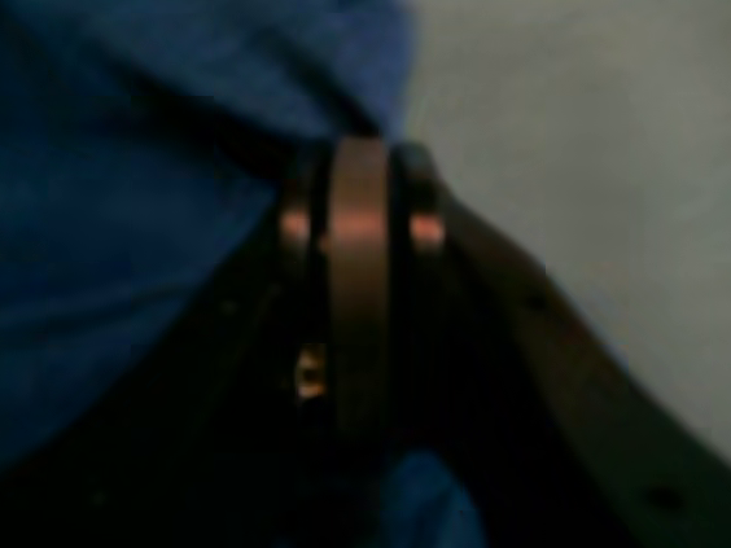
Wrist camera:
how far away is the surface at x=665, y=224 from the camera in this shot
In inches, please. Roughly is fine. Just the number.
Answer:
5
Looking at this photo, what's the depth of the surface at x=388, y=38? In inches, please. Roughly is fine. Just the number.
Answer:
5
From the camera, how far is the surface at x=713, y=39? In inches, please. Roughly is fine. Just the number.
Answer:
5
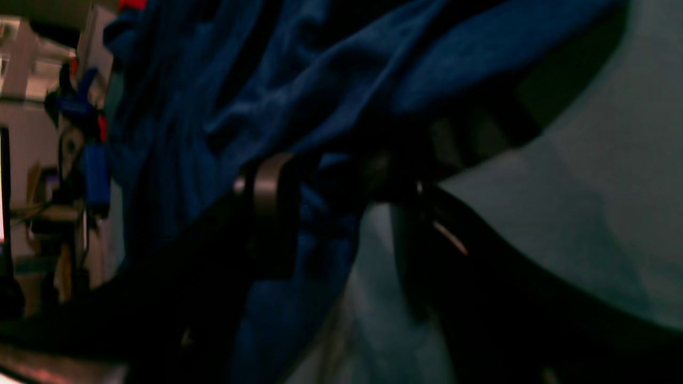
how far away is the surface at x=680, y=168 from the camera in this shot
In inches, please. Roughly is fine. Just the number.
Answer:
2
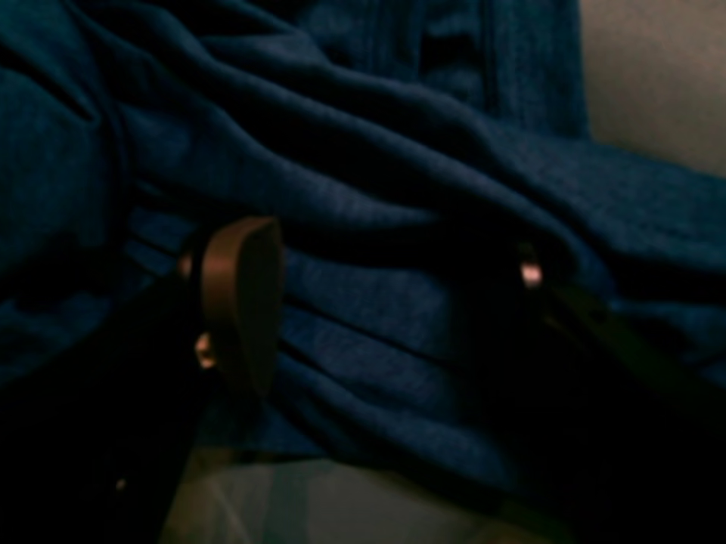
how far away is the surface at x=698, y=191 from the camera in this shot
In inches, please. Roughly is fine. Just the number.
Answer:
3
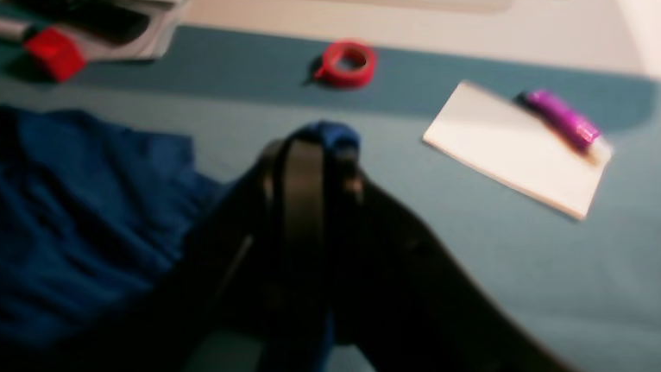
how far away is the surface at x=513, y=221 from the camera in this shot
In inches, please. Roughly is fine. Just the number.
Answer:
14
